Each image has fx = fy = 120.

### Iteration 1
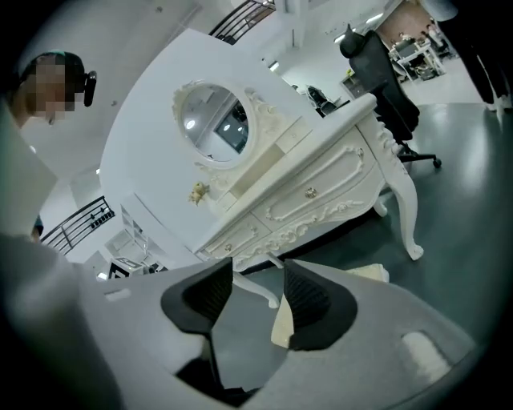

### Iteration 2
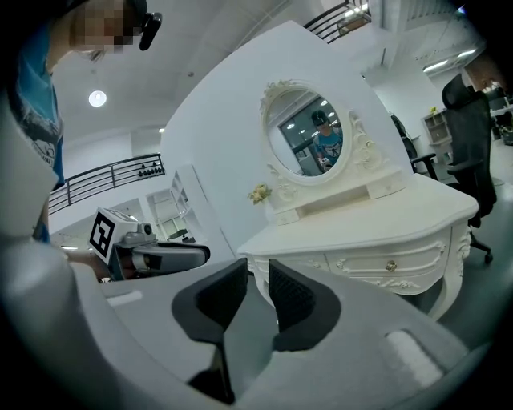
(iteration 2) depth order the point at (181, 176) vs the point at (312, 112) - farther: the point at (181, 176)
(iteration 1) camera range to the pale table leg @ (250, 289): 0.693 m
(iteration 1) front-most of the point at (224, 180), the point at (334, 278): the point at (334, 278)
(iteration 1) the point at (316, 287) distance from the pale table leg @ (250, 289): 0.820 m
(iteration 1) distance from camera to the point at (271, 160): 0.619 m
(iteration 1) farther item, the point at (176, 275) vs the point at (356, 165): the point at (356, 165)
